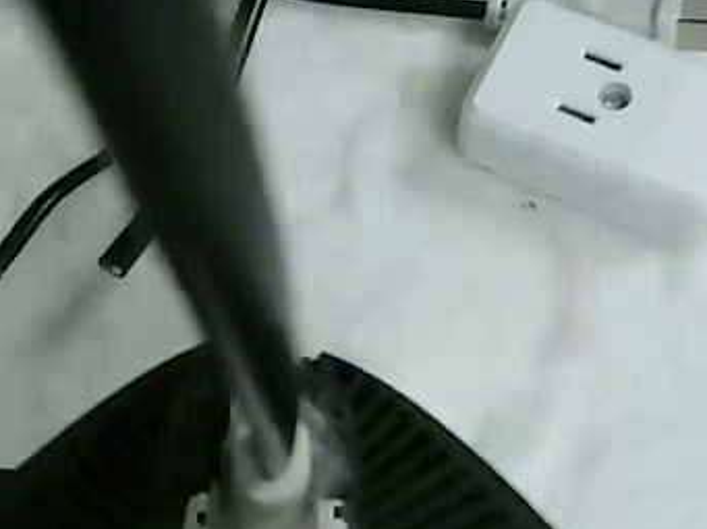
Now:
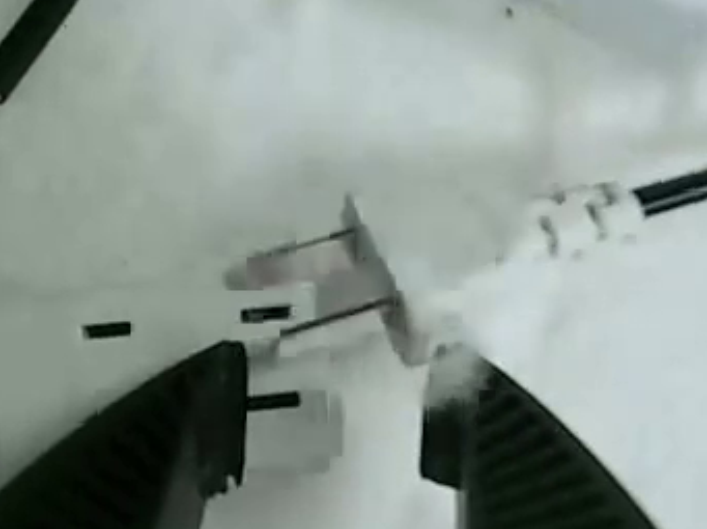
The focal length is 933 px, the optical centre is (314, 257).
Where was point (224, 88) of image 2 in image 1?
[298, 268]
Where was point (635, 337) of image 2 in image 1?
[657, 475]
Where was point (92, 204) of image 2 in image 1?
hidden
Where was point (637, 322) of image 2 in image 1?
[657, 462]
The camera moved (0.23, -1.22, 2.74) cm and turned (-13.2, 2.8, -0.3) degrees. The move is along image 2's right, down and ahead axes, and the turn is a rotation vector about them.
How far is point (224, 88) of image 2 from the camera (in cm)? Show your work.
Match in image 1: (298, 268)
Lens distortion: small
Corrected for the turn = (298, 268) rotated by (13.2, -2.8, 0.3) degrees = (252, 49)
Disparity in y = 49 − 88 = -39 px
Pixels from centre = 49 − 257 = -208 px
Depth = (focal length × move down − pixels from centre × move ahead) / disparity = (933 × (-1.22) − (-208) × 2.74) / (-39) = (-1138.26 − (-569.92)) / (-39) = -568.34 / (-39) = 14.6 cm
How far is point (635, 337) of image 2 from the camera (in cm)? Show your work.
Match in image 1: (657, 475)
Lens distortion: small
Corrected for the turn = (657, 475) rotated by (13.2, -2.8, 0.3) degrees = (597, 256)
Disparity in y = 256 − 337 = -81 px
Pixels from centre = 256 − 257 = -1 px
Depth = (focal length × move down − pixels from centre × move ahead) / disparity = (933 × (-1.22) − (-1) × 2.74) / (-81) = (-1138.26 − (-2.74)) / (-81) = -1135.52 / (-81) = 14.0 cm
